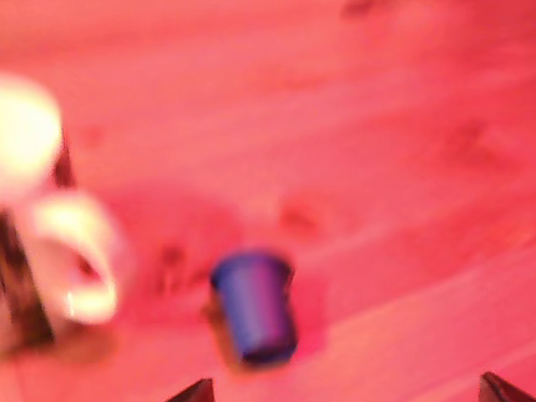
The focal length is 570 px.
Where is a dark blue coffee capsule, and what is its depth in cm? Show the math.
Pixel: (249, 281)
Endpoints: (250, 251), (256, 362)
Size in the image = √((256 - 250)² + (362 - 251)²) = 111 px
Physical size ≈ 4.4 cm
Distance from the camera = focal length · physical size / size in the image = 570 · 4.4 / 111 = 22.6 cm
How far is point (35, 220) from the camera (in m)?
0.184
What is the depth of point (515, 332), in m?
0.249
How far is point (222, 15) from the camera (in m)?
0.459
